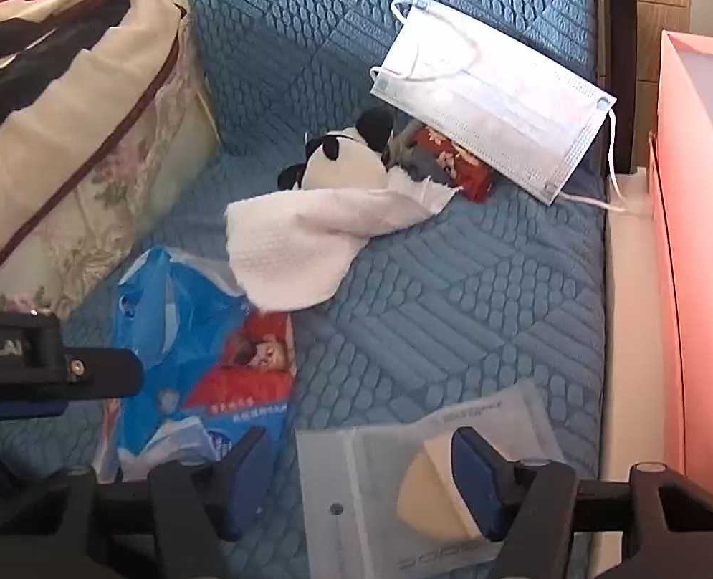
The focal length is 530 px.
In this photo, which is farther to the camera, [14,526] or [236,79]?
[236,79]

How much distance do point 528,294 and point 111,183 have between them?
1.092 feet

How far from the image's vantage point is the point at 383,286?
32.4 centimetres

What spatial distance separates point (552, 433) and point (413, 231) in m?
0.174

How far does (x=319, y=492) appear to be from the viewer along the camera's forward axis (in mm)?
230

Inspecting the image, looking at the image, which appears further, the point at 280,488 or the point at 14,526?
the point at 280,488

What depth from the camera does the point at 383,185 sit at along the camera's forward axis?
1.161 feet

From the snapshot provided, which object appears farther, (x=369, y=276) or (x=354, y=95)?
(x=354, y=95)

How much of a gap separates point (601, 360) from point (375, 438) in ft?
0.412

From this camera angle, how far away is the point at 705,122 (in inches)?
7.57

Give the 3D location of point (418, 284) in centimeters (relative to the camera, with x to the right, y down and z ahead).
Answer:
(3.8, -0.3, 32.0)

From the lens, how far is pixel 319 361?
28.9 cm

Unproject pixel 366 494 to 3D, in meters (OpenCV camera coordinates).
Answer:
(0.004, 0.092, 0.226)

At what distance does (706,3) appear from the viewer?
0.904 meters

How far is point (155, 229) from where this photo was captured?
0.429m

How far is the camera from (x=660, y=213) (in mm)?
301

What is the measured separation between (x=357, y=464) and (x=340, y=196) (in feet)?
0.521
